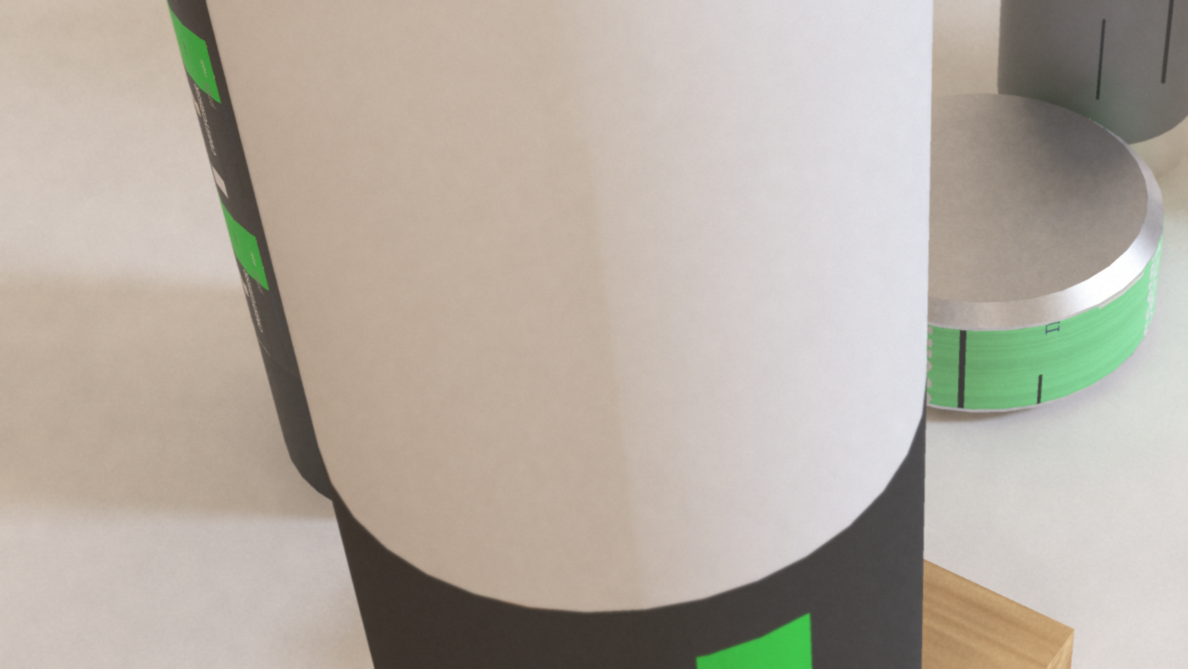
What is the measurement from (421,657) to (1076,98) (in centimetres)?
30.2

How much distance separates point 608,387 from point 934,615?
19.6 centimetres

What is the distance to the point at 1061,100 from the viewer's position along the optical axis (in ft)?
1.837

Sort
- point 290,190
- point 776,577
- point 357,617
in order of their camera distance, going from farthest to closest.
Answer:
point 357,617
point 776,577
point 290,190

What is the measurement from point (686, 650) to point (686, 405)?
4.6cm

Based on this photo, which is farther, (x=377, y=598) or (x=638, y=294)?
(x=377, y=598)

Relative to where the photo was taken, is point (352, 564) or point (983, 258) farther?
point (983, 258)

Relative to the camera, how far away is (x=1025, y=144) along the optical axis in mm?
538

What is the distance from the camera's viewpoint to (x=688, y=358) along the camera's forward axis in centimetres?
26.0

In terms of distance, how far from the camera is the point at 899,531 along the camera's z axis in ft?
1.023

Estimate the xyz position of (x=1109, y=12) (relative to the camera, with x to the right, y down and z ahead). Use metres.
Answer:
(0.125, -0.078, 0.538)

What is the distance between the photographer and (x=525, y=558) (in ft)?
0.931

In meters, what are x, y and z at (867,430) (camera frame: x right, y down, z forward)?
(0.035, 0.012, 0.288)

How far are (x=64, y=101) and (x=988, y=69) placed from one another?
265mm

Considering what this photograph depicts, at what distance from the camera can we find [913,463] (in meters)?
0.310

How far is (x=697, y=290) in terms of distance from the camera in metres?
0.253

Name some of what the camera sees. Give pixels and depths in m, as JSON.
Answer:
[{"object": "can", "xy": [1033, 253], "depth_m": 0.509}]

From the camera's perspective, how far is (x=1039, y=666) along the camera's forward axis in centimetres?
42.8
